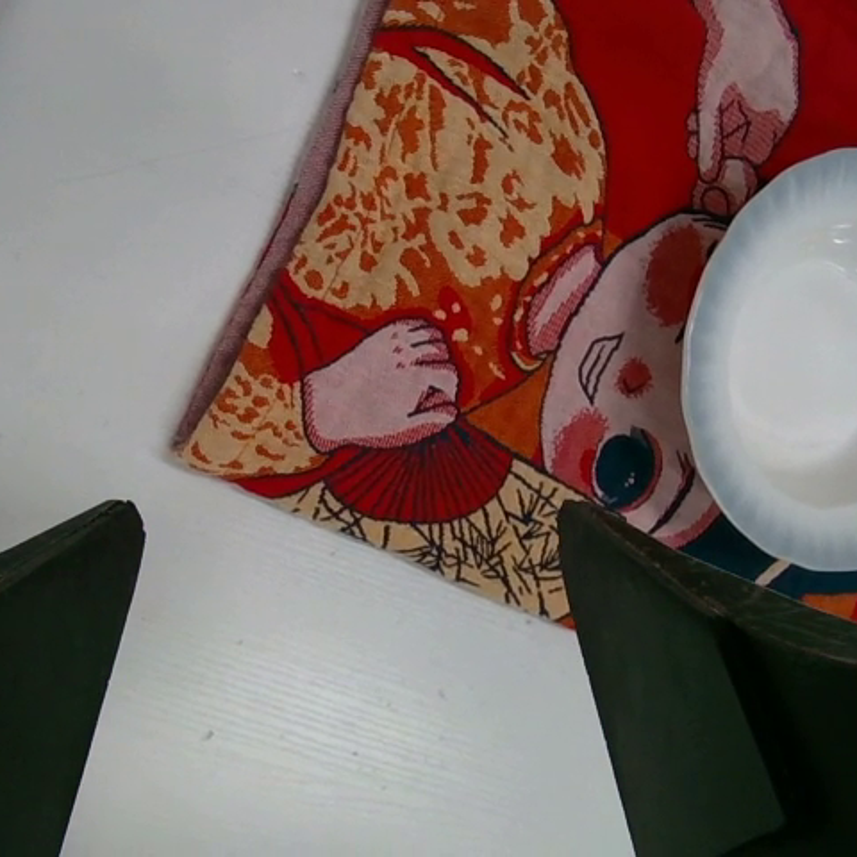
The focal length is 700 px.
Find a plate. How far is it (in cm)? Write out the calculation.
Pixel: (811, 347)
Endpoints: (811, 159), (811, 568)
Size in the image = 568 - 159 = 409 px
True size ≈ 19.6 cm
Distance from the camera = focal length × true size / size in the image = 700 × 19.6 / 409 = 33.5 cm
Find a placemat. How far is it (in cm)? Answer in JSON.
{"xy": [443, 365], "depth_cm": 31.8}
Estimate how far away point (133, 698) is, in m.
0.304
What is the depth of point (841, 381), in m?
0.378
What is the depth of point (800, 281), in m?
0.361
